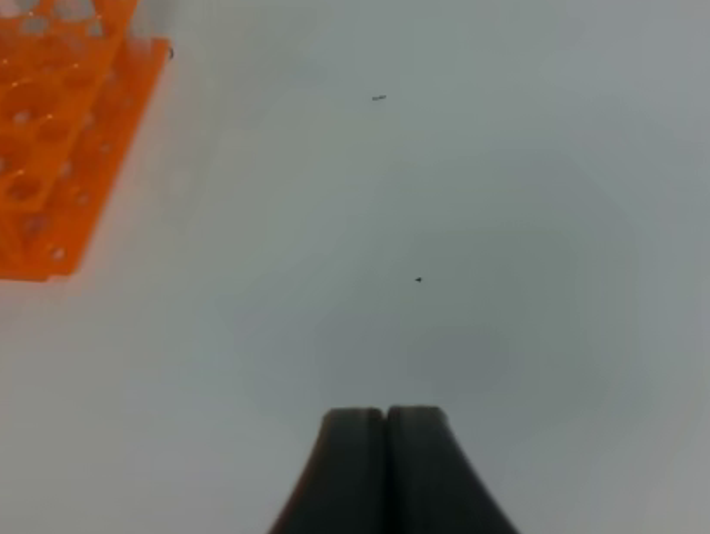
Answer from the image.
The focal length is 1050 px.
the spot at (631, 177) further than 30 centimeters from cam
1: No
2: Yes

2: Yes

Need the closer of the spot at (650, 404) and the spot at (676, 16) to the camera.
1: the spot at (676, 16)
2: the spot at (650, 404)

2: the spot at (650, 404)

Please tell me whether the spot at (591, 510) or the spot at (359, 304) is farther from the camera.
1: the spot at (591, 510)
2: the spot at (359, 304)

2: the spot at (359, 304)

The spot at (594, 413) and the spot at (631, 177): distance?
1: 24 centimeters
2: 13 centimeters

2: 13 centimeters

